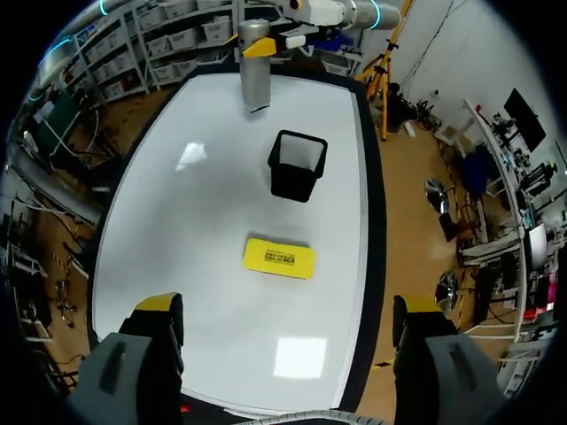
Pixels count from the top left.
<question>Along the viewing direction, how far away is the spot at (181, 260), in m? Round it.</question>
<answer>0.29 metres</answer>
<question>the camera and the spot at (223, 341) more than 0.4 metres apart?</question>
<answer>No</answer>
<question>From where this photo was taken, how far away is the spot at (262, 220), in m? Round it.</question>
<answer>0.33 metres</answer>
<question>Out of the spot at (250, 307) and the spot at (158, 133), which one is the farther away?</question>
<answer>The spot at (158, 133)</answer>
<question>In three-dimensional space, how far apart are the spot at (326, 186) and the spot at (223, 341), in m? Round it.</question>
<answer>0.35 metres</answer>
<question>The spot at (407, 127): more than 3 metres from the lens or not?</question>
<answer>No</answer>
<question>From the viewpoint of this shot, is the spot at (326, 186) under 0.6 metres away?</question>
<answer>Yes</answer>
